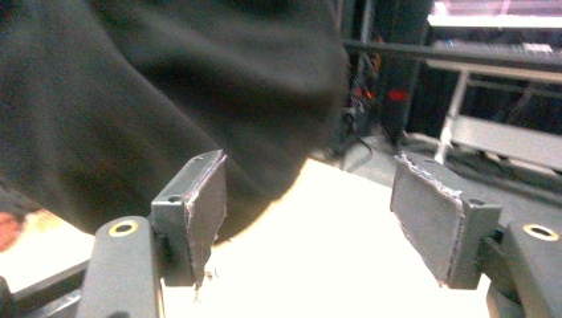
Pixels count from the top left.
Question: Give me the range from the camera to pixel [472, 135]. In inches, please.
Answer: 64.3 in

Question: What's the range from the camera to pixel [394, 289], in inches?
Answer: 15.7 in

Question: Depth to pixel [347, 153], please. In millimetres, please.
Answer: 2188 mm

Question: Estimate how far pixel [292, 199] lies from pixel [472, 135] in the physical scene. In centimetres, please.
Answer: 151.7 cm

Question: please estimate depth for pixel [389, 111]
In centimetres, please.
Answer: 204.4 cm

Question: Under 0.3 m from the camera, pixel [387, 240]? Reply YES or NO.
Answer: NO

